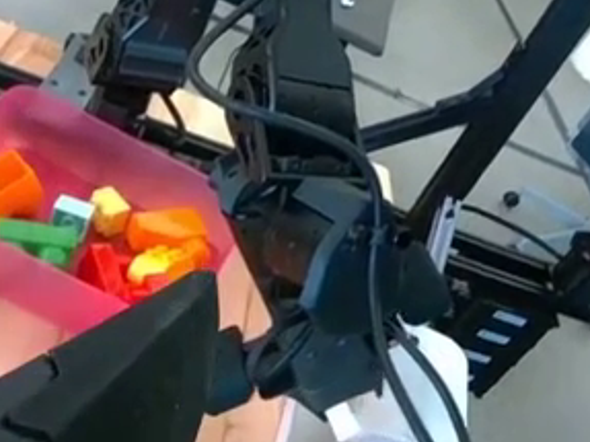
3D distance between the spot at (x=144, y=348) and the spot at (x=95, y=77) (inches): 24.0
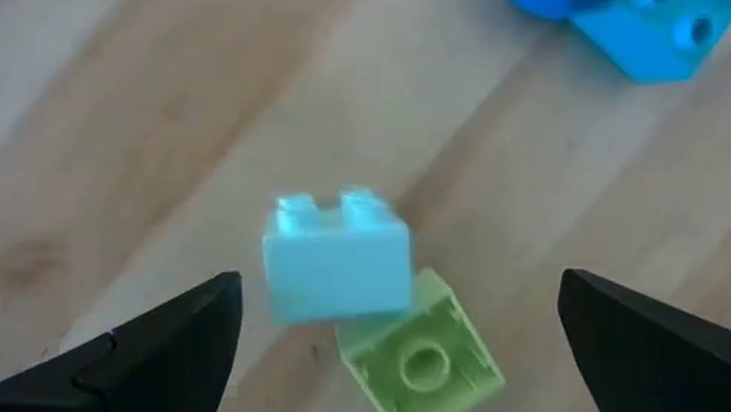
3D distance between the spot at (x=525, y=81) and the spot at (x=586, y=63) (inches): 0.8
